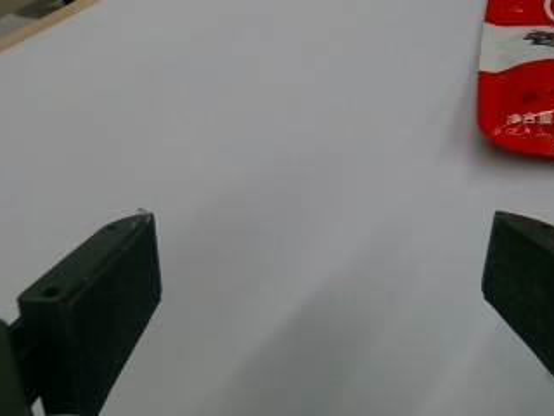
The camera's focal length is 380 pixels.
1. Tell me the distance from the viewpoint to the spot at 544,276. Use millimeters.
76mm
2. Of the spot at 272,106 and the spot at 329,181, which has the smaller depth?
The spot at 329,181
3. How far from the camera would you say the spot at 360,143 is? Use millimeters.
200mm
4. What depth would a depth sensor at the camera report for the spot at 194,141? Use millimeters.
222mm
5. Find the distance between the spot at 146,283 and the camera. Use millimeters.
88mm
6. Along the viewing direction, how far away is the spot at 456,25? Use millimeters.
248mm
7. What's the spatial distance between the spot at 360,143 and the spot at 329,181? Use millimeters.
30mm
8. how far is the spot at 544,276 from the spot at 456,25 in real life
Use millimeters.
228mm
